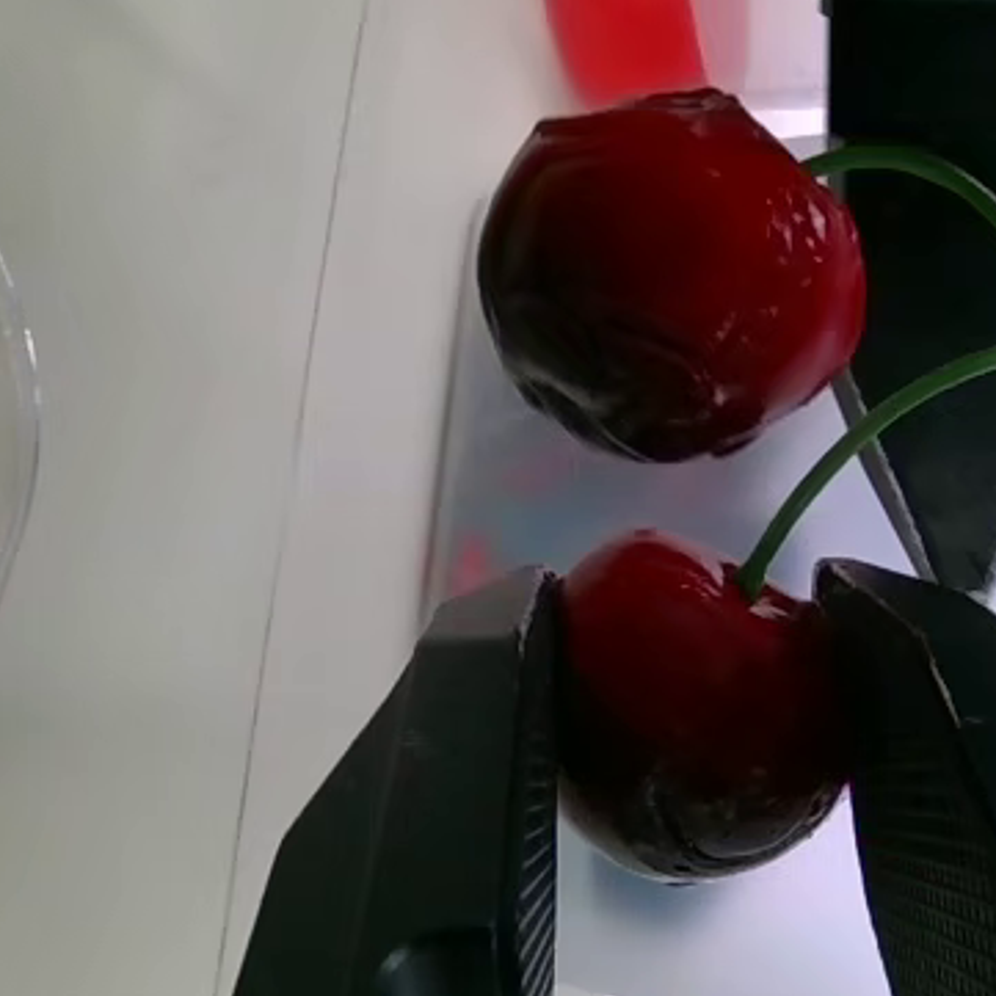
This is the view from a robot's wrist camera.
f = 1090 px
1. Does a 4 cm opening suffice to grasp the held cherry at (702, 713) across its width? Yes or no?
yes
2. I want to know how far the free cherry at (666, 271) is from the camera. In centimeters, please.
Relative to the camera, the free cherry at (666, 271) sits at a depth of 8.8 cm.
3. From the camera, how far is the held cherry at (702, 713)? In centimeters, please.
The camera sees the held cherry at (702, 713) at a depth of 8.7 cm.
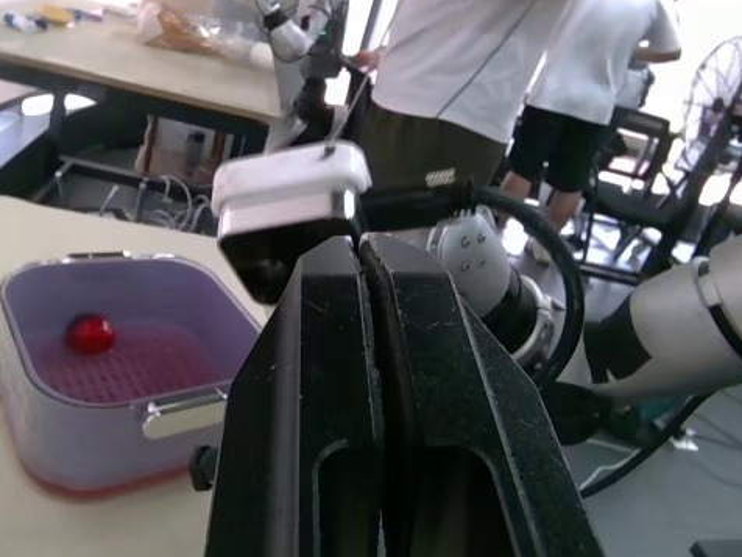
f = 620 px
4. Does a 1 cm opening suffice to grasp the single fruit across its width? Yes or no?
no
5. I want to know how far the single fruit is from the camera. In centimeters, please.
Relative to the camera, the single fruit sits at a depth of 41.1 cm.
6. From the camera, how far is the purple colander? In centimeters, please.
The camera sees the purple colander at a depth of 41.5 cm.
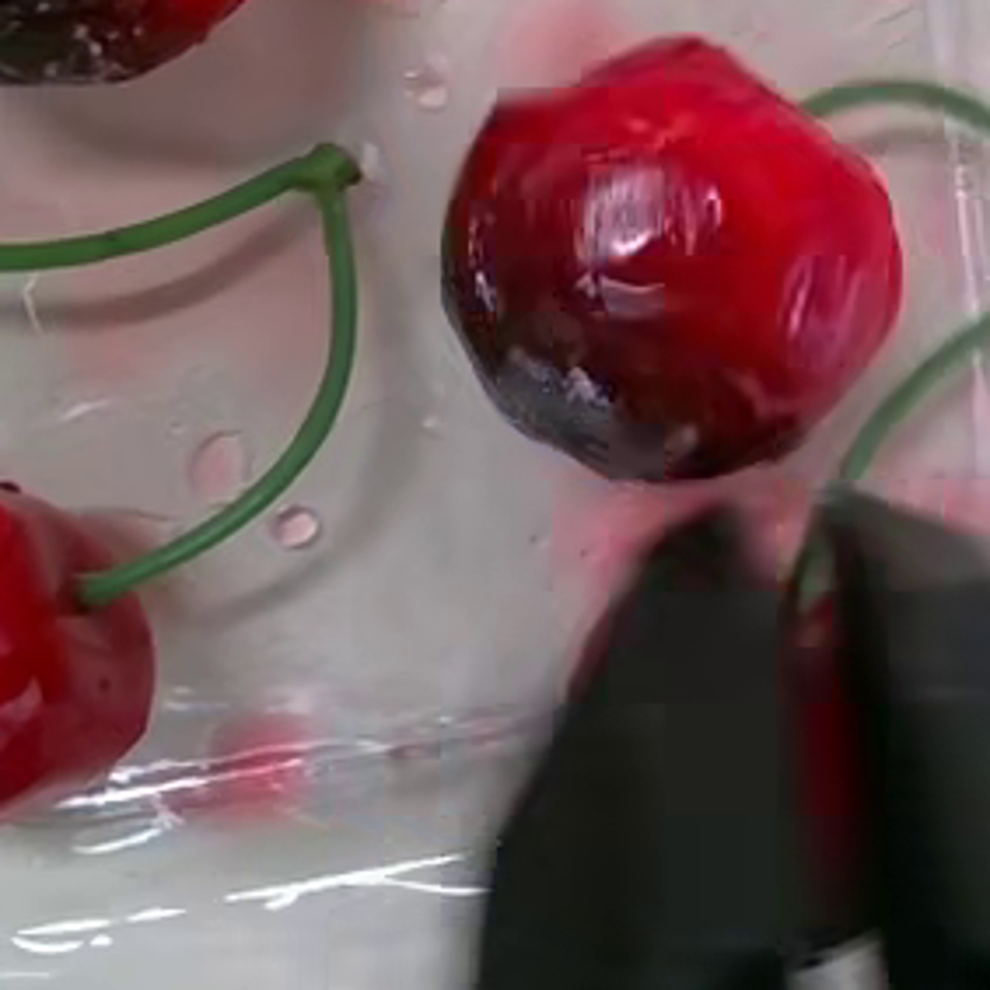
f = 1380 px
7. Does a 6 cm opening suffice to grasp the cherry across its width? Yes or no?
yes
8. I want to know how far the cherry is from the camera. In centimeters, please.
Relative to the camera, the cherry sits at a depth of 8.7 cm.
